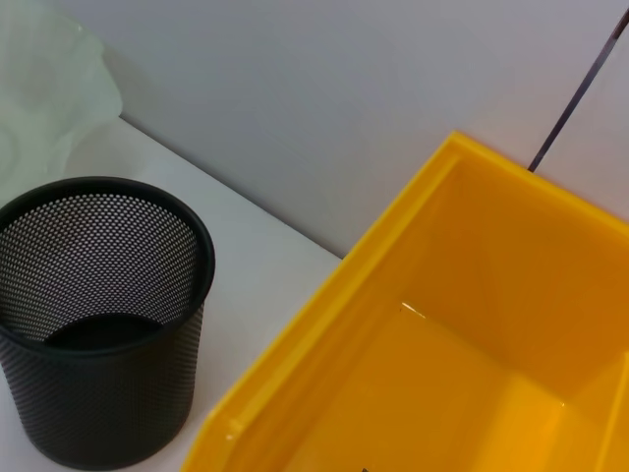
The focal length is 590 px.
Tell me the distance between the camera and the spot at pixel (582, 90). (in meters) 0.250
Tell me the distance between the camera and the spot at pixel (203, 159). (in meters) 0.401
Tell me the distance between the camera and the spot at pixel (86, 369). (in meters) 0.198
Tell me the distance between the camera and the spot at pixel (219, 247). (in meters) 0.362
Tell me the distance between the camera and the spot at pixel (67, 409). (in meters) 0.220
